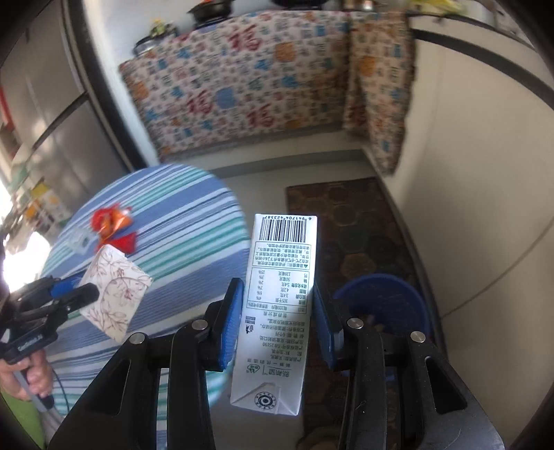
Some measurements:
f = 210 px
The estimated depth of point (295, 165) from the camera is 108 cm.
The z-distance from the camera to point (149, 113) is 73 cm.
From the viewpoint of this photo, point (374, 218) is 84 cm away.
